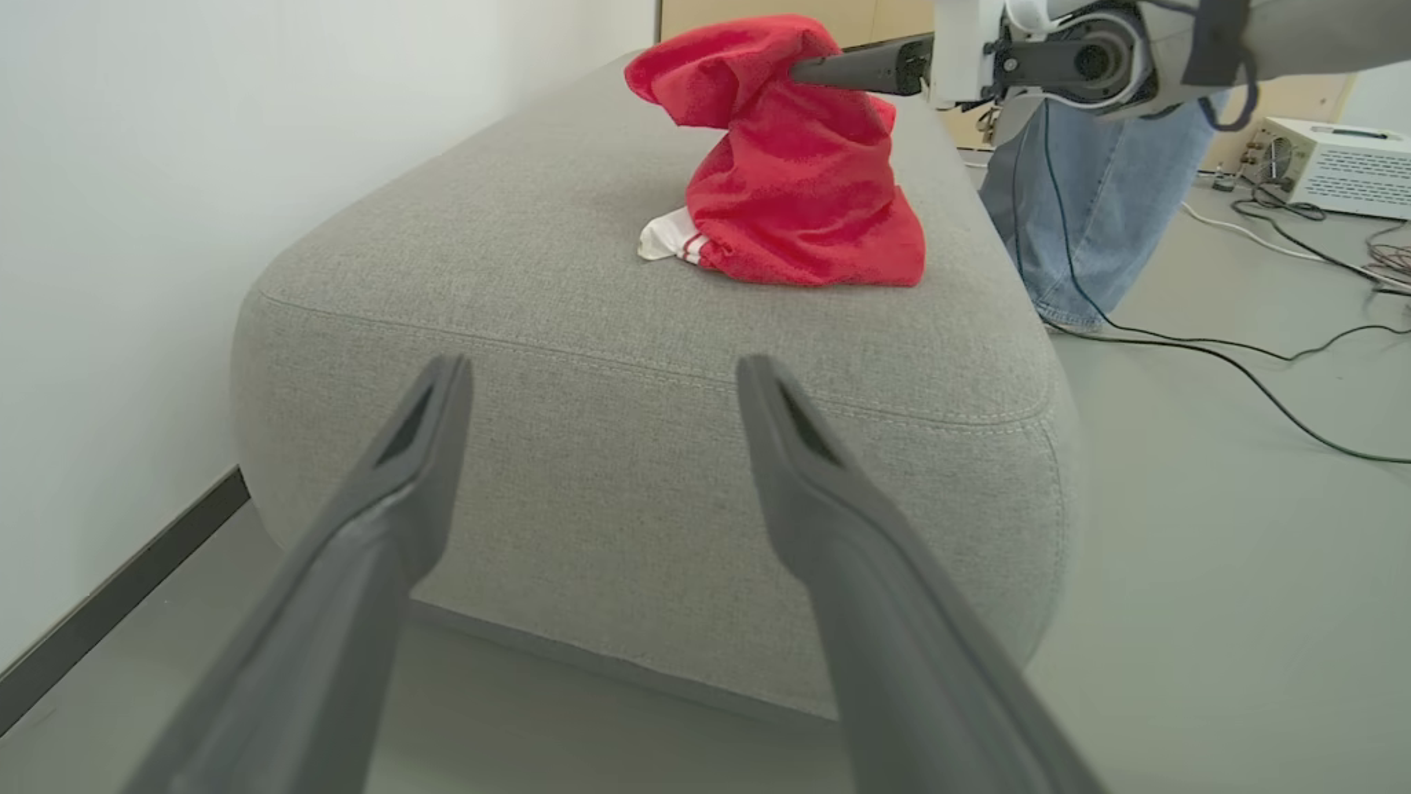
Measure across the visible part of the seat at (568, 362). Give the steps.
True size ~ 54.8 cm
Opposite edges: (243, 305), (1078, 452)
Size in the image = sqrt((1078 - 243)**2 + (452 - 305)**2) = 848 px
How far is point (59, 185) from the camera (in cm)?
52.0
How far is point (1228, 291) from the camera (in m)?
1.247
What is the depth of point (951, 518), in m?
0.354
